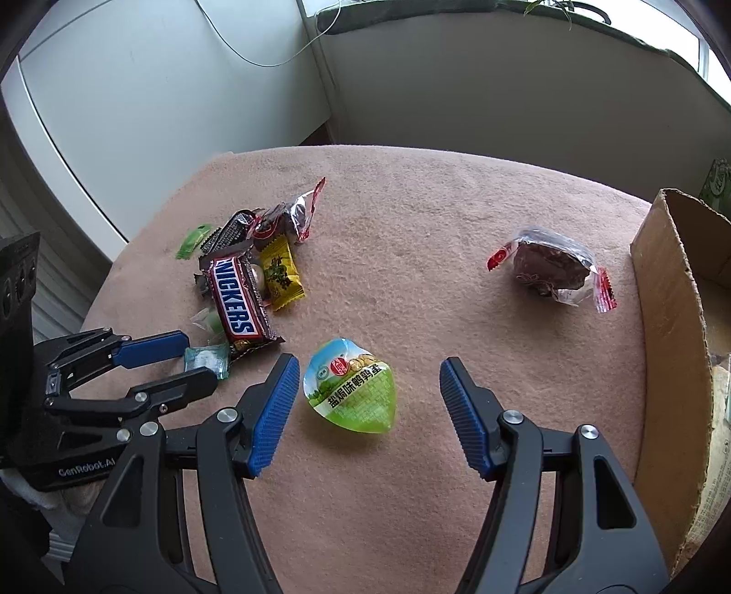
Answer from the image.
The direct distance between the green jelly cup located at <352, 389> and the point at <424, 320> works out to 5.7 centimeters.
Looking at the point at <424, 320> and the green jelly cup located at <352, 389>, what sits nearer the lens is the green jelly cup located at <352, 389>.
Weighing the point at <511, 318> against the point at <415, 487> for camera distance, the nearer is the point at <415, 487>.
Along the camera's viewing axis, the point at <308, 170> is 26.6 centimeters out.
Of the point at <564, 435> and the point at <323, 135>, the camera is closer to the point at <564, 435>.
